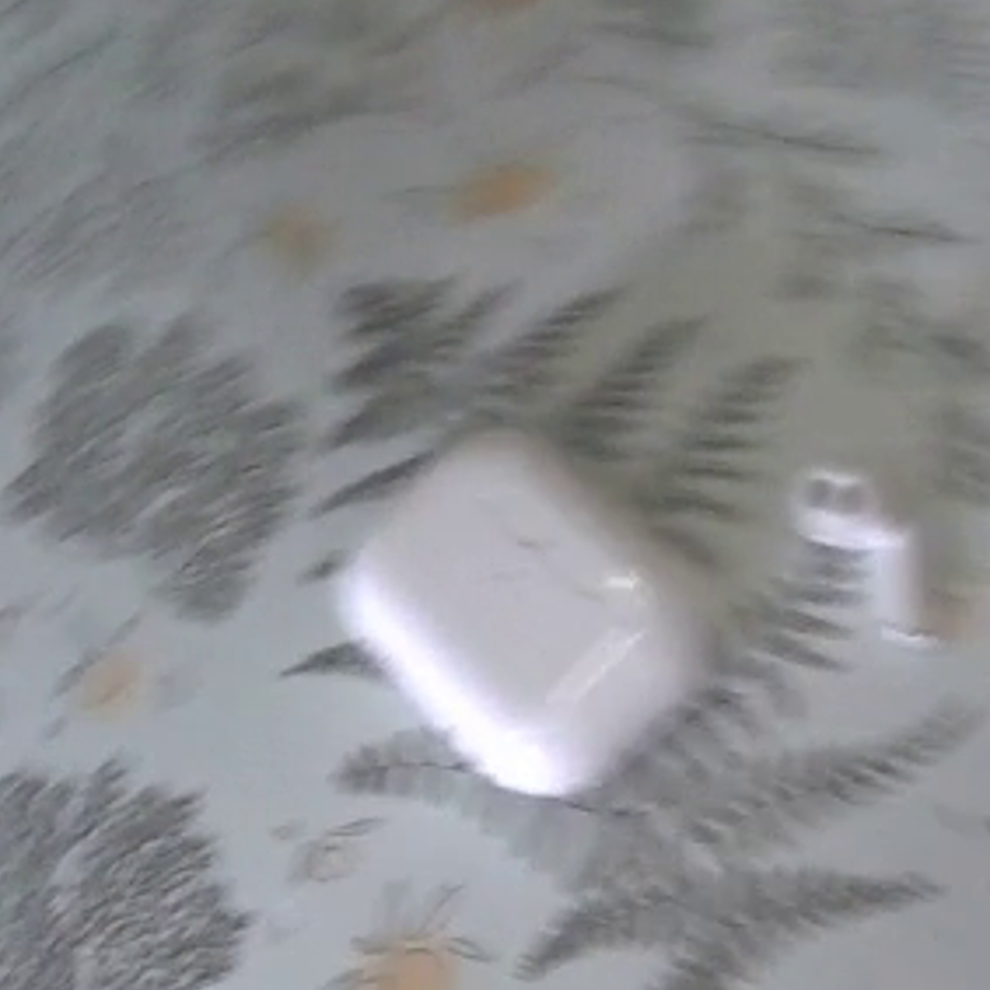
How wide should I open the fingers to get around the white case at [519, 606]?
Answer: 2.2 in
